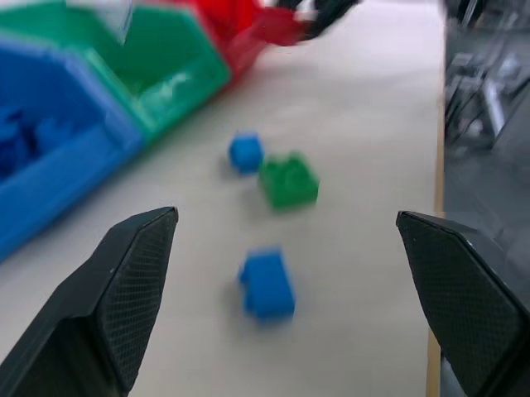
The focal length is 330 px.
What's the blue block at (269,294)'s width? 2.2 centimetres
What is the longest dimension of the blue block at (269,294)? 3.4 centimetres end to end.
Could you estimate how far the blue block at (269,294) is from the camera? 15.7 centimetres or so.
